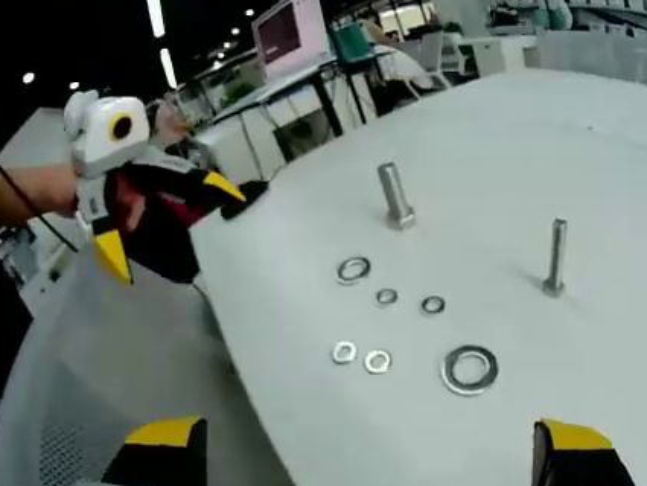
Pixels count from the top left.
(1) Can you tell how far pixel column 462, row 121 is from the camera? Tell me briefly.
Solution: Pixel column 462, row 121 sits 49.4 centimetres from the camera.
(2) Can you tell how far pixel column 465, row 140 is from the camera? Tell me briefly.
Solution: Pixel column 465, row 140 sits 42.0 centimetres from the camera.
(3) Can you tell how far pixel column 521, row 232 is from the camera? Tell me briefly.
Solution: Pixel column 521, row 232 sits 23.3 centimetres from the camera.
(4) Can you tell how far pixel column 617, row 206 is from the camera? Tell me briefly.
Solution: Pixel column 617, row 206 sits 20.7 centimetres from the camera.
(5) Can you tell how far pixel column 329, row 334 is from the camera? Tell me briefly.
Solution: Pixel column 329, row 334 sits 22.9 centimetres from the camera.
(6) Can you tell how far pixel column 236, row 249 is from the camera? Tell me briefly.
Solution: Pixel column 236, row 249 sits 40.1 centimetres from the camera.
